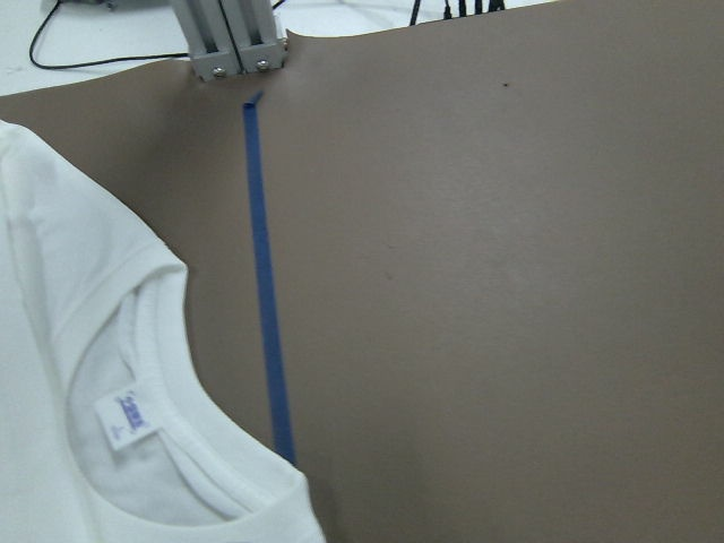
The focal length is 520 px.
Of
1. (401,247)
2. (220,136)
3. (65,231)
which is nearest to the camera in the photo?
(401,247)

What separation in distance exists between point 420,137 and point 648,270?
0.166m

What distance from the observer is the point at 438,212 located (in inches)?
13.00

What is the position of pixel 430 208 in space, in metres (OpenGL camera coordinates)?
(0.043, 0.039, -0.332)

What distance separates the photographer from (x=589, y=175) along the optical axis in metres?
0.336

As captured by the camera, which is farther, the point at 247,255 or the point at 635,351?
the point at 247,255

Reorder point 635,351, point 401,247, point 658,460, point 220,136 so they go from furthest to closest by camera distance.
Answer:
point 220,136 → point 401,247 → point 635,351 → point 658,460

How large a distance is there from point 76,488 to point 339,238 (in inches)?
7.67

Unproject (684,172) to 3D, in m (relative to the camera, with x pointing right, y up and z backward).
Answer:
(0.205, 0.062, -0.332)

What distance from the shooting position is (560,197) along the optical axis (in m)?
0.329

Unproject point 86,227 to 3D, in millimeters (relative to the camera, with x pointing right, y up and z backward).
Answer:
(-181, 27, -342)

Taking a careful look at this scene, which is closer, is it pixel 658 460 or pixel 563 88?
pixel 658 460

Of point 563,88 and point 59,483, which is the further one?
point 563,88

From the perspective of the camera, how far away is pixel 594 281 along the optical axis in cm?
30.1

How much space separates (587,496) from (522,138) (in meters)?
0.223

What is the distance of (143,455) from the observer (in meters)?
0.271

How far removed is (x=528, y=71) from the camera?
38.2 centimetres

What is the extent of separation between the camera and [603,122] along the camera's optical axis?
1.166ft

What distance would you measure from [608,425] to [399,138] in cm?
21.8

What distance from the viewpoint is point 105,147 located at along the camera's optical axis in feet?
1.230

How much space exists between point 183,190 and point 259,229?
0.209 feet

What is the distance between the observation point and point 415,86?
38.3 cm

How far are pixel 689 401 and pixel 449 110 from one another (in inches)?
9.15
